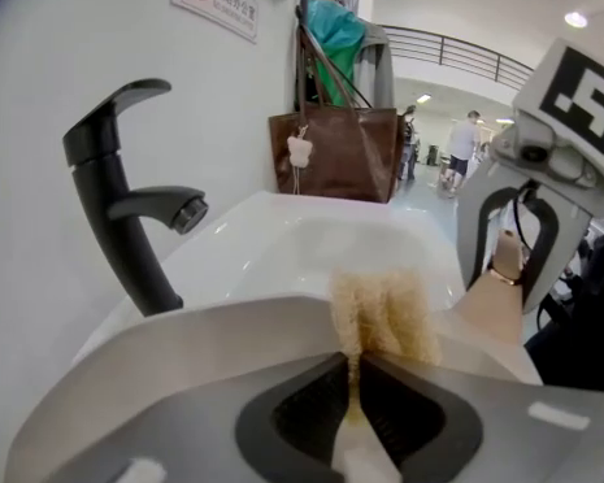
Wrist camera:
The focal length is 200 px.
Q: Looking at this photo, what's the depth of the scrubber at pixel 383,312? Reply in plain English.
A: The depth is 9.9 centimeters.
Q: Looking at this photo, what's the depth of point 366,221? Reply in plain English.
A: The depth is 35.8 centimeters.
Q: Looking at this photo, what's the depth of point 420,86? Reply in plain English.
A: The depth is 261.9 centimeters.
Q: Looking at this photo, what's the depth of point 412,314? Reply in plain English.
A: The depth is 9.6 centimeters.
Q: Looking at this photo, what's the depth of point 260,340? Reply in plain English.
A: The depth is 12.5 centimeters.
